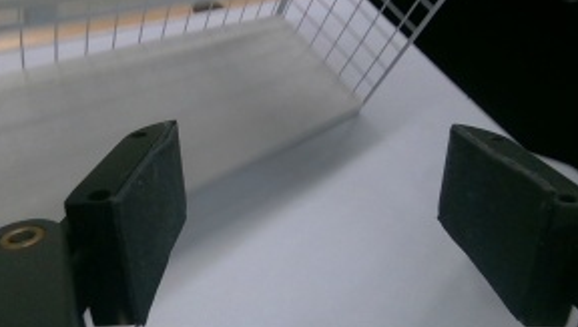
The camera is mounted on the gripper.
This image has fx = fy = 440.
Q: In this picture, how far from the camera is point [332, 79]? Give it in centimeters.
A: Close to 49.3 cm.
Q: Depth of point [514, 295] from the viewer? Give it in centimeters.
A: It's 7.9 cm away.
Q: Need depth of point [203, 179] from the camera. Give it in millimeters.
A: The camera is 344 mm from point [203, 179].
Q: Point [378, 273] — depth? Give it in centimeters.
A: The depth is 37.4 cm.
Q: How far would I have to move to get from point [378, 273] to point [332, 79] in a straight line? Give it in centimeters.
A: Looks like 22.6 cm.
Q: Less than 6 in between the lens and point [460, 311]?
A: no
